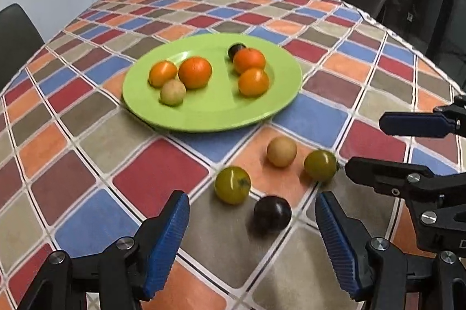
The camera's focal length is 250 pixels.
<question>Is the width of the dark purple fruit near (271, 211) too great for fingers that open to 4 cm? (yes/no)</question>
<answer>No</answer>
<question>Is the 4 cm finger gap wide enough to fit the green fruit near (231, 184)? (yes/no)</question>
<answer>Yes</answer>
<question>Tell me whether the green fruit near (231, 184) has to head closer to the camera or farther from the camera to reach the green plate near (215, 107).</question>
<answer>farther</answer>
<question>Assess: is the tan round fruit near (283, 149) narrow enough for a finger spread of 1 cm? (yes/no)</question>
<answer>No</answer>
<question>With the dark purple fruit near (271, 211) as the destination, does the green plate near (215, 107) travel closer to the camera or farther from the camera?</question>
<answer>closer</answer>
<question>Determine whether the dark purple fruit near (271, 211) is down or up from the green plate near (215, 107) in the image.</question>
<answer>down</answer>
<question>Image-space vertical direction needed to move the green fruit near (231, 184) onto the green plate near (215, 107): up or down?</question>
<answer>up</answer>
